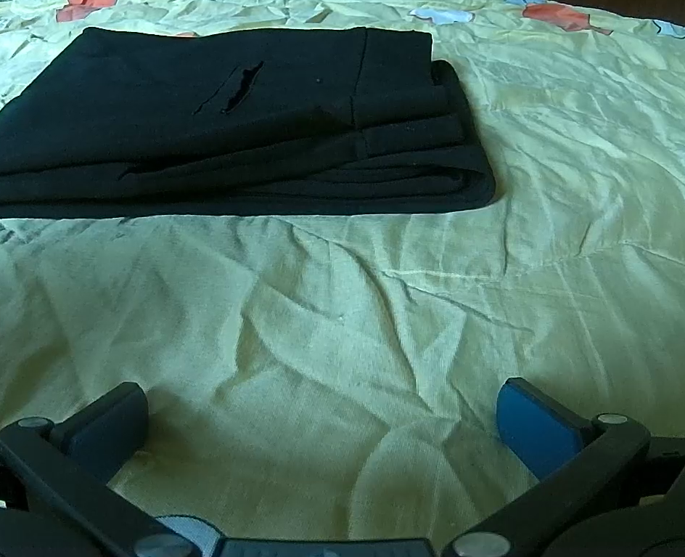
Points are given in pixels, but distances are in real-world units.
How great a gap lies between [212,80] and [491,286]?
188mm

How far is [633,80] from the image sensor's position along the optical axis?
1.178 feet

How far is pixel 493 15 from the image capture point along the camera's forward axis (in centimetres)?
48.2

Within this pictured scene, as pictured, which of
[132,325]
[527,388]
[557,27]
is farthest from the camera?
[557,27]

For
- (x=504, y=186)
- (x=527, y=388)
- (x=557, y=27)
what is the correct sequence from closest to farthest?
(x=527, y=388), (x=504, y=186), (x=557, y=27)

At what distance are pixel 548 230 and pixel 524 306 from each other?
4.8 centimetres

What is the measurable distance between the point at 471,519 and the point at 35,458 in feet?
0.307

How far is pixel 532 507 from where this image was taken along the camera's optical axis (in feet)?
0.210

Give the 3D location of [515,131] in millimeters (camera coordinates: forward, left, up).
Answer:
(273, -93, 78)

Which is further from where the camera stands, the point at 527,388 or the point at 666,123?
the point at 666,123

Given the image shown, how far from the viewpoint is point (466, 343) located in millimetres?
161

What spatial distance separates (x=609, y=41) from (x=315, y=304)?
1.390 ft

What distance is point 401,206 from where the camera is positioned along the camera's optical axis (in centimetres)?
21.5

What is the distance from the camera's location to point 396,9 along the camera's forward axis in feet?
1.579

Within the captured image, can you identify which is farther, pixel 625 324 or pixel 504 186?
pixel 504 186

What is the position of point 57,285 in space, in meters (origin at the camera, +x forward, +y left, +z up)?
(0.177, 0.103, -0.003)

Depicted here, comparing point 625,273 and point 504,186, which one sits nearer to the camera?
point 625,273

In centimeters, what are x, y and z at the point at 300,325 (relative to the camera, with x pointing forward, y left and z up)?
(16.7, 1.3, -1.5)

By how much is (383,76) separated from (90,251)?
164 millimetres

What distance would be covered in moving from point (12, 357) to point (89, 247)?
0.059 meters

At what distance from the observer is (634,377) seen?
14.9cm

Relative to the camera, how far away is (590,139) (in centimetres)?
26.7

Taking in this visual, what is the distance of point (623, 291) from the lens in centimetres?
17.8
